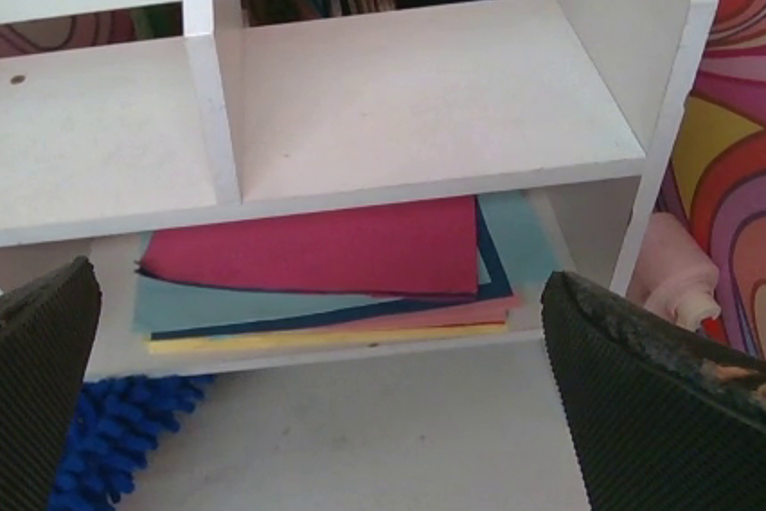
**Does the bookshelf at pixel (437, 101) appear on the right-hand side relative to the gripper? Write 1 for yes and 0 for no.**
1

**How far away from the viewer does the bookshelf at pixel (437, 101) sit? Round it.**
0.36 m

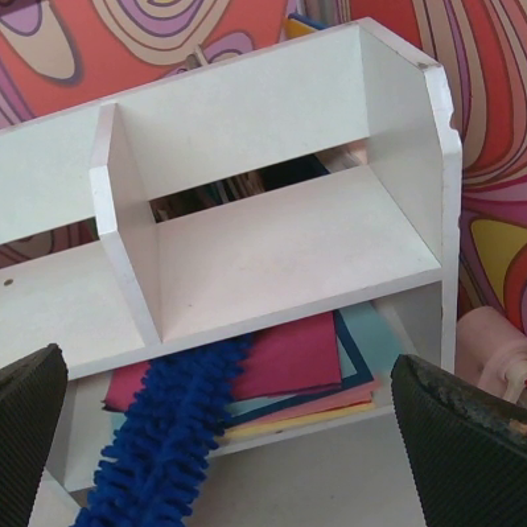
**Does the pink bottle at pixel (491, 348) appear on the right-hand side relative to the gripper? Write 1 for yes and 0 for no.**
1

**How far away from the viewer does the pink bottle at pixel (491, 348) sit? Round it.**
0.50 m

